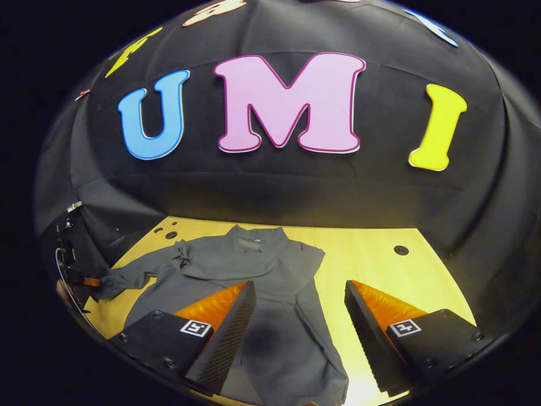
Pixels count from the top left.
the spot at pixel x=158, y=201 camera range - 67.0 cm.
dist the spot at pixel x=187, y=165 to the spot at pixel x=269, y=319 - 53.4 cm.
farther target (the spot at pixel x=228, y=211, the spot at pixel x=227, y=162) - The spot at pixel x=228, y=211.
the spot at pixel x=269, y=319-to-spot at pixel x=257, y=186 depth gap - 22.7 cm.
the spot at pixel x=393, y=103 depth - 31.2 cm.
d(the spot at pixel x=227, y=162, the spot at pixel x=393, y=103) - 48.9 cm.
